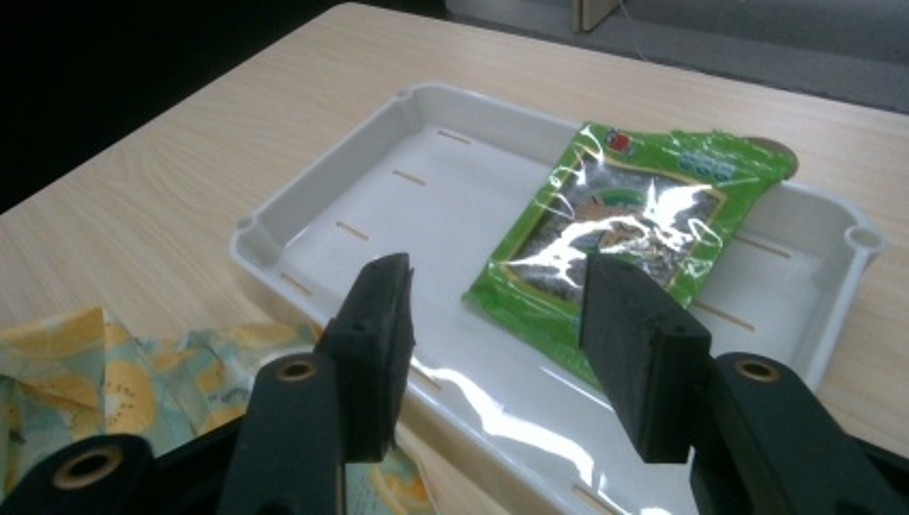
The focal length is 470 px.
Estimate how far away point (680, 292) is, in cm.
22.8
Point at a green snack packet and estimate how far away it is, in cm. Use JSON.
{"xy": [646, 198], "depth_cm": 25.7}
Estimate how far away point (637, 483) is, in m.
0.207
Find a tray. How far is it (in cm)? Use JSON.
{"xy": [421, 187], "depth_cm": 35.4}
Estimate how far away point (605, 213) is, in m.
0.263
